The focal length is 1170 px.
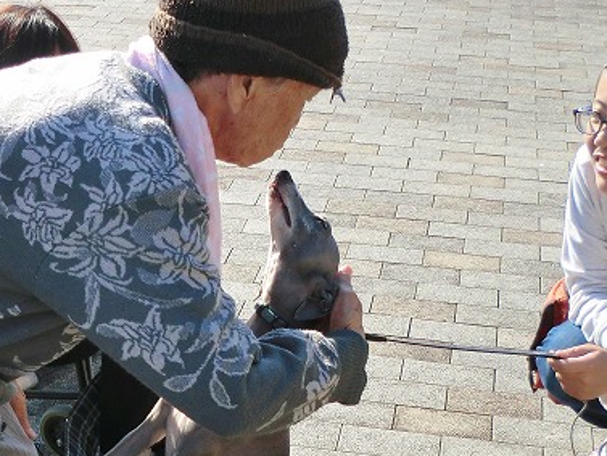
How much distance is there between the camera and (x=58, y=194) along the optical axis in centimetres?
186

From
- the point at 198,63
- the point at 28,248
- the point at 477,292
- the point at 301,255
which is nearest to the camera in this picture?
the point at 28,248

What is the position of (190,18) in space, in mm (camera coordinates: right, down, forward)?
(-210, -389, 2188)

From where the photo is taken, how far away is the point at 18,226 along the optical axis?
1.87 metres

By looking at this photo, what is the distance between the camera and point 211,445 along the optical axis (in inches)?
104

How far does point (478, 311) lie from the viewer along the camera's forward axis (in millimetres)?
5055

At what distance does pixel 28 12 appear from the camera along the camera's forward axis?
12.9 feet

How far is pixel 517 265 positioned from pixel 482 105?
7.93 feet

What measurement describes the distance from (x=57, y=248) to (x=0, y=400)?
21.7 inches

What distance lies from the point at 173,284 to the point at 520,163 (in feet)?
16.8

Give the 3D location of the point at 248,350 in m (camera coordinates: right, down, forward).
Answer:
(-0.09, 0.21, 2.00)

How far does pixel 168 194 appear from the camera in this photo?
1.88 m

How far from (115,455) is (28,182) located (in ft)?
3.72

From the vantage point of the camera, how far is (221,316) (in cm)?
197

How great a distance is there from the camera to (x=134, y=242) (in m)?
1.86

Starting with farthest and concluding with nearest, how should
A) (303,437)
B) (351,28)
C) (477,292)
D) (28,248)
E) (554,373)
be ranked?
(351,28)
(477,292)
(303,437)
(554,373)
(28,248)

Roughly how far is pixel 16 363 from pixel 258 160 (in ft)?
2.12

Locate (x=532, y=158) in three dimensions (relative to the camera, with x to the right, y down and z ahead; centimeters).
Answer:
(133, -40, 682)

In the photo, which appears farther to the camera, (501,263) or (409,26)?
(409,26)

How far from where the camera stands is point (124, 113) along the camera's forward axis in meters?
1.93

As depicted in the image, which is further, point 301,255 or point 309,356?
point 301,255

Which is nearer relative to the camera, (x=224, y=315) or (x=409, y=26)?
(x=224, y=315)

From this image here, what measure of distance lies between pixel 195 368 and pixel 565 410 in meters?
2.76
